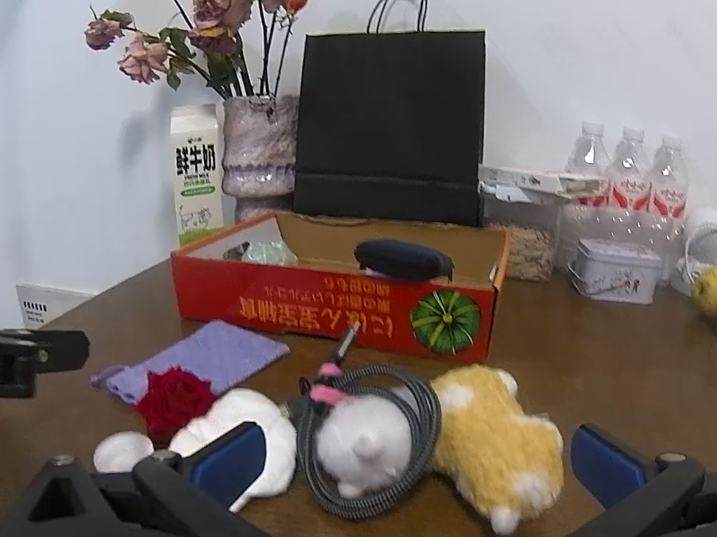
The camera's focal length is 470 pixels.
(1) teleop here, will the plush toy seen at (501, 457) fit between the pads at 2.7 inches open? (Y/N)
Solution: Y.
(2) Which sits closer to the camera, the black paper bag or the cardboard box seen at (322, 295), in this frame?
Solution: The cardboard box.
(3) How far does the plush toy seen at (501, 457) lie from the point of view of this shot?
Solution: 8.7 inches.
